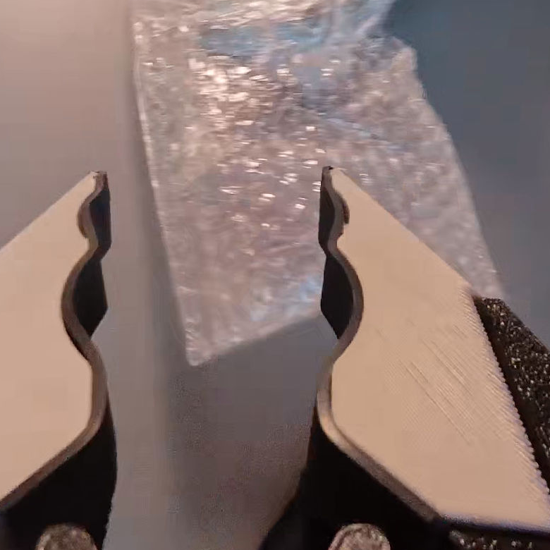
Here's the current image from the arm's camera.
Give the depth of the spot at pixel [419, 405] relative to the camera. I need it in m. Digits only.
0.079

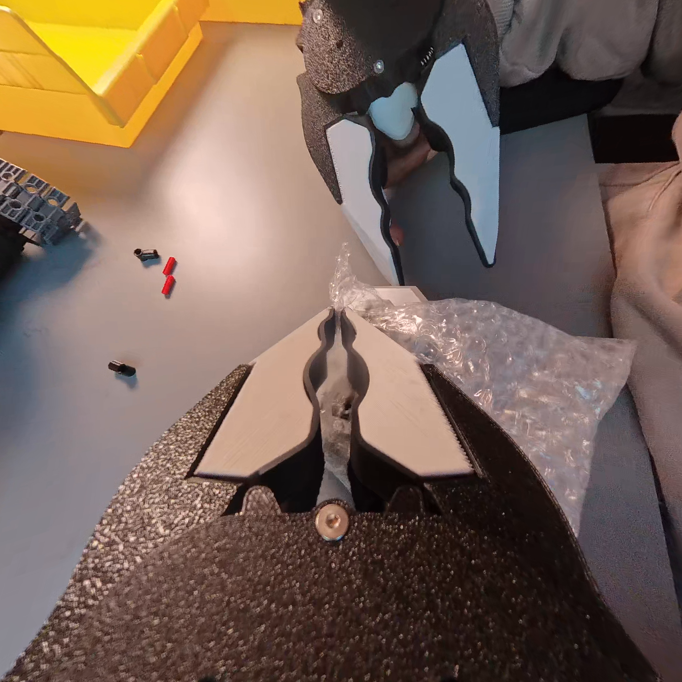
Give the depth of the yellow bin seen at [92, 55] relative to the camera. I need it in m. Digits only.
0.336

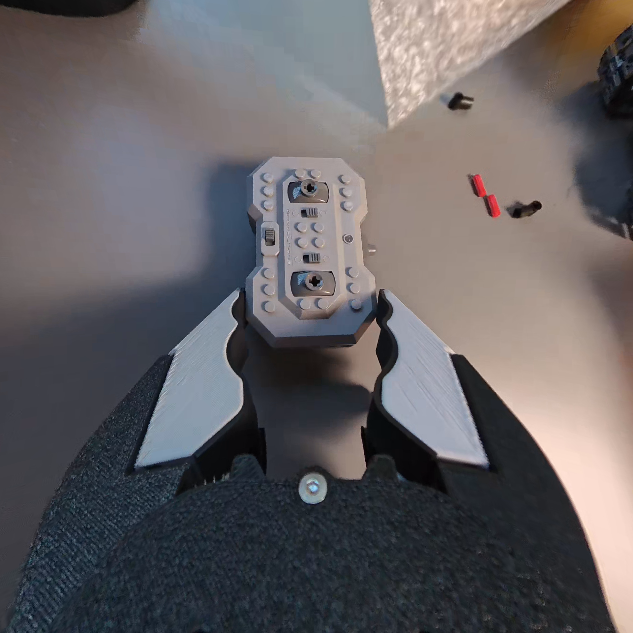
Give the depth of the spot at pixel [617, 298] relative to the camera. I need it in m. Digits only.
0.179

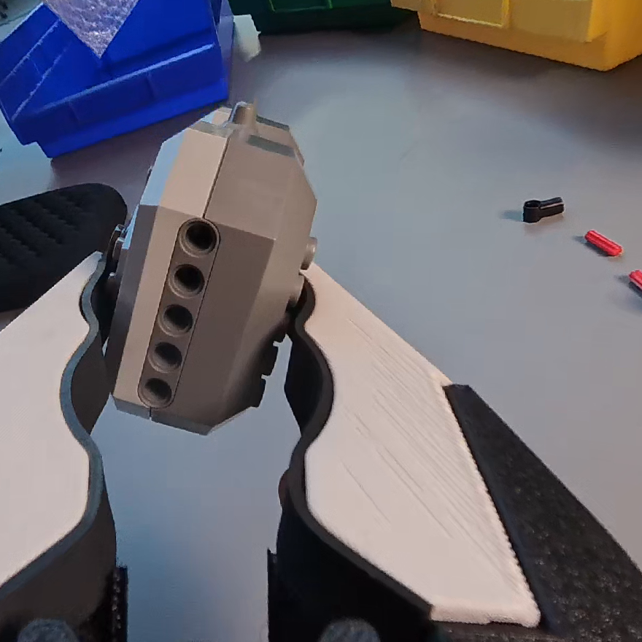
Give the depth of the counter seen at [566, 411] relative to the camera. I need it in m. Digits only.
0.217

